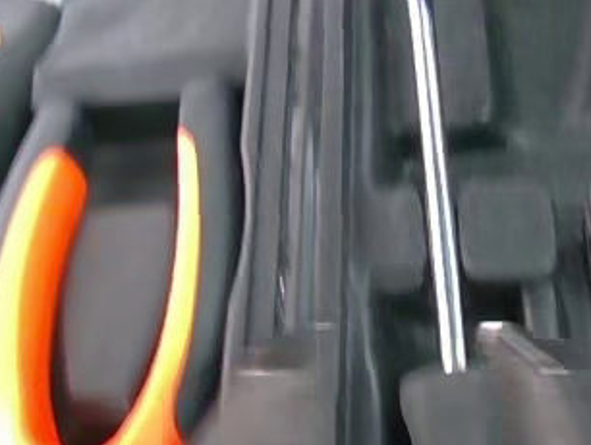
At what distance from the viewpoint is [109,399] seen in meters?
0.14

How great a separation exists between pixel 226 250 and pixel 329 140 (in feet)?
0.09

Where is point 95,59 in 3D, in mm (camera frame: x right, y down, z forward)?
(-44, -36, 180)

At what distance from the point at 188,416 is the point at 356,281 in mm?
37

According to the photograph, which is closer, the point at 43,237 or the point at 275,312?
the point at 275,312

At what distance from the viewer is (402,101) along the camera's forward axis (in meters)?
0.16

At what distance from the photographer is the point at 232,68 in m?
0.17

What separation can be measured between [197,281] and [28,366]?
0.04m

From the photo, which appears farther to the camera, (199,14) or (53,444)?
(199,14)

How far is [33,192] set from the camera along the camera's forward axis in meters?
0.16

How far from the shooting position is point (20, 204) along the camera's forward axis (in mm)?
159

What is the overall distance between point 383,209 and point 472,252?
0.063 feet

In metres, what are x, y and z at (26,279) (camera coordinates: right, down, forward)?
(-0.051, 0.011, 0.150)

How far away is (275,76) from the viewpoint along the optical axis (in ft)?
0.52

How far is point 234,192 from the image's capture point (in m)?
0.15

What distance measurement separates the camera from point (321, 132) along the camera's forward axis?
5.84 inches

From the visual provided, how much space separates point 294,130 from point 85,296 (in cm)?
5.2

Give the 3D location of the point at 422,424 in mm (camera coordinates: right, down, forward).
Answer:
(21, 34, 125)

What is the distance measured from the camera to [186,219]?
147 millimetres

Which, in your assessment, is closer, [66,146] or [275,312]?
[275,312]

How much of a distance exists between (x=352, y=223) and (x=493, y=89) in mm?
45
